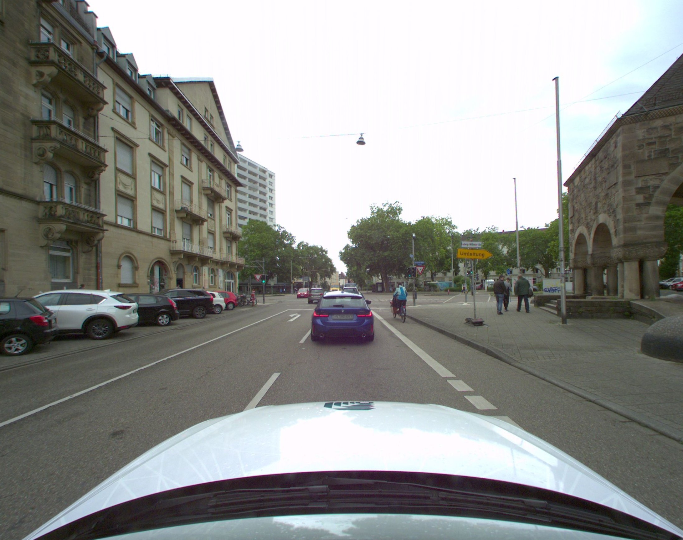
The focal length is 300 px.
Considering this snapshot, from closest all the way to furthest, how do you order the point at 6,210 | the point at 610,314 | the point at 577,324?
the point at 577,324
the point at 610,314
the point at 6,210

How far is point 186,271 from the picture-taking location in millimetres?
27552

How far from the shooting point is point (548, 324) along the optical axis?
9555mm

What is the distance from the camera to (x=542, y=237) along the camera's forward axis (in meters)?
78.6

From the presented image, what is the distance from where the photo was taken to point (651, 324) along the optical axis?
577 centimetres

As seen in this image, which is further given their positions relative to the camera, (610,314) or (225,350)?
(610,314)

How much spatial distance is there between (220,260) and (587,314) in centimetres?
3256

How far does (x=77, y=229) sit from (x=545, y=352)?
20445mm

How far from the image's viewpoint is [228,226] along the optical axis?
36356 millimetres

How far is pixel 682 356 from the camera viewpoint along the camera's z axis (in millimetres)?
5116

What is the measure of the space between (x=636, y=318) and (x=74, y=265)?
24.8 meters

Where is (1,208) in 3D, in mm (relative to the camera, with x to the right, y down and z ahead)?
(-14192, -2516, 12991)

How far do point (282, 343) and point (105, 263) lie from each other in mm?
16155

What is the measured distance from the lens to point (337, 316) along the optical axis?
312 inches

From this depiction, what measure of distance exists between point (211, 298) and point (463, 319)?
1348cm

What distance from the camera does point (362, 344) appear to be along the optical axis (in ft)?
26.3

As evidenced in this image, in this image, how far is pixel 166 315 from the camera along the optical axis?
1395cm

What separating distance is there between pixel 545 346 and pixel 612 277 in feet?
31.2

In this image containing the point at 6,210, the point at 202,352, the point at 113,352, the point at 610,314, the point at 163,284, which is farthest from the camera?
the point at 163,284

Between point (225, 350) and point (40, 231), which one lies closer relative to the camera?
point (225, 350)

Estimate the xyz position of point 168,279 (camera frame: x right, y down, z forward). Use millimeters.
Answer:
(-14151, 833, 24956)

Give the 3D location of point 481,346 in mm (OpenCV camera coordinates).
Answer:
(3377, 1830, 7201)

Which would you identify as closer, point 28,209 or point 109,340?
point 109,340
